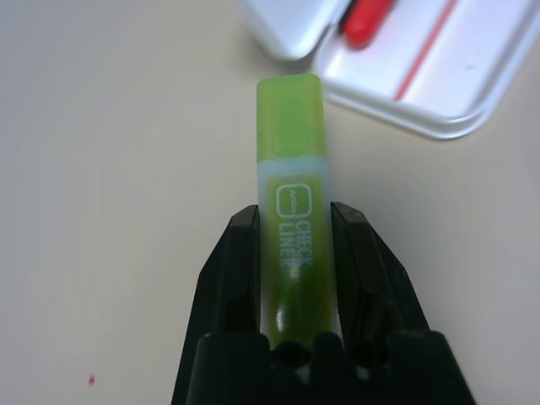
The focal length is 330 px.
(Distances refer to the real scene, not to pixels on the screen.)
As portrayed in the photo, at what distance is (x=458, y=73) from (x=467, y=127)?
2.9cm

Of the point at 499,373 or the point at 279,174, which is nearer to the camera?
the point at 279,174

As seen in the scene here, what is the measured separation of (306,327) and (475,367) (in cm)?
9.6

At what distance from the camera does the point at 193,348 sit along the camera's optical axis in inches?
2.70

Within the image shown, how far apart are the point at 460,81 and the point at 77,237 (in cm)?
26.4

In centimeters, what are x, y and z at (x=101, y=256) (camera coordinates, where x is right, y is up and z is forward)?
(-11.8, -3.7, 23.1)

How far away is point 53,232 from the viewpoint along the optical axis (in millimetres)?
253

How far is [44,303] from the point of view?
239 mm

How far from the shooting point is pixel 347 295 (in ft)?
0.30

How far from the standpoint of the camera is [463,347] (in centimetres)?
14.6

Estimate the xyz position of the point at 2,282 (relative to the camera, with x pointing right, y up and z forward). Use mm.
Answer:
(-211, -62, 260)

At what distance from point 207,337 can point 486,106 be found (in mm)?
170

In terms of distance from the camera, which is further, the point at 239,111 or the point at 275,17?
the point at 239,111

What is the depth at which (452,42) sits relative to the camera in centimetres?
17.3

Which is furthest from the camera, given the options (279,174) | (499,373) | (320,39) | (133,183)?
(133,183)

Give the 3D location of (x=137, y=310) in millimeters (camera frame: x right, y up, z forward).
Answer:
(-85, -68, 212)

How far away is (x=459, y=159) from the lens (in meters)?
0.16

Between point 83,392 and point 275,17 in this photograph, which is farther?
point 83,392

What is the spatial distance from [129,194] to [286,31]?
0.15 m

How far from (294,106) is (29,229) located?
254mm

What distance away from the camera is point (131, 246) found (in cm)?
22.4

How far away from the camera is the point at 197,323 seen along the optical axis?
0.07m

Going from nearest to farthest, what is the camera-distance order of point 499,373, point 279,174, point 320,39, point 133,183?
point 279,174 < point 499,373 < point 320,39 < point 133,183
